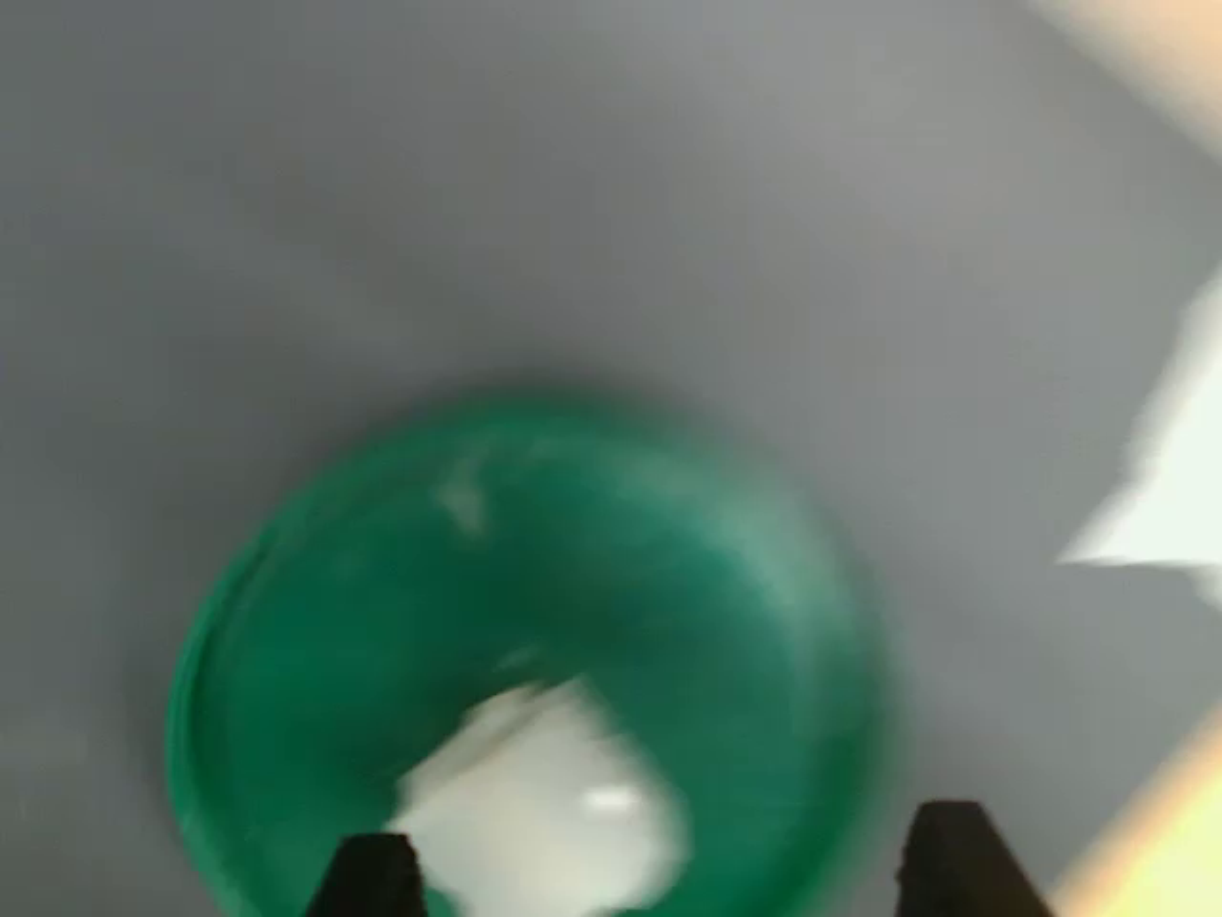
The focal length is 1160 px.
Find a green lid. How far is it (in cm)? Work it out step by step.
Location: (506, 543)
Endpoints: (182, 656), (879, 656)
Size in pixels = 879 - 182 = 697 px
Real size ~ 9.6 cm
Distance = focal length * real size / size in pixels = 1160 * 9.6 / 697 = 16.0 cm
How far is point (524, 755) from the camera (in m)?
0.164
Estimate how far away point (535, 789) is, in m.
0.166
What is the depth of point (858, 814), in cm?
17.3
